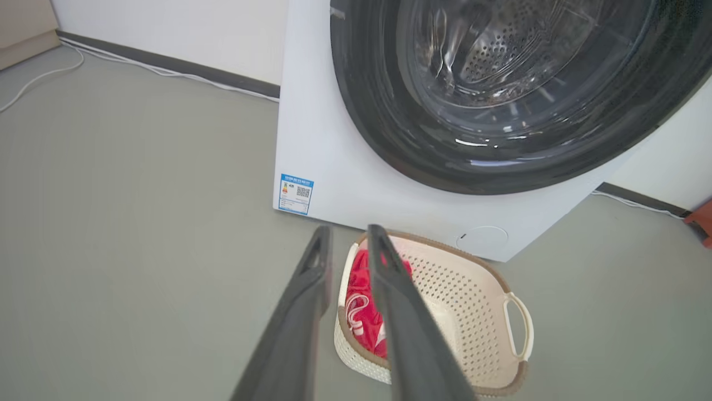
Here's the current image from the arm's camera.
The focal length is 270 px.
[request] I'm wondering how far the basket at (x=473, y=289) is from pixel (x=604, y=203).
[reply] 92.5 centimetres
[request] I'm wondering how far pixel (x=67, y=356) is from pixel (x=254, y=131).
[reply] 62.3 centimetres
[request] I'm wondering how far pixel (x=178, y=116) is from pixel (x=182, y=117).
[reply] 1.0 centimetres
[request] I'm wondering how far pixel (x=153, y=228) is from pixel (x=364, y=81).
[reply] 48.5 centimetres
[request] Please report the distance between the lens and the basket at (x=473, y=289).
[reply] 51.8 centimetres
